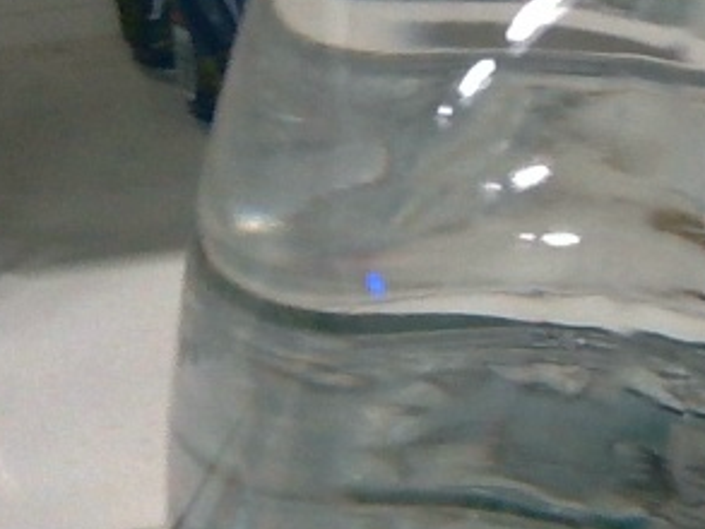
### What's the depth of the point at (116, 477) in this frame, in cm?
Approx. 35.4 centimetres.

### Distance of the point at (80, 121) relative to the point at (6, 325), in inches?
Approx. 5.9 inches.

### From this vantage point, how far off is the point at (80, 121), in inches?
Approx. 20.9 inches.

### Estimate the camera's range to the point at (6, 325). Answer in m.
Approx. 0.423 metres.

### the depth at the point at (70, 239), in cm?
Approx. 45.9 centimetres.

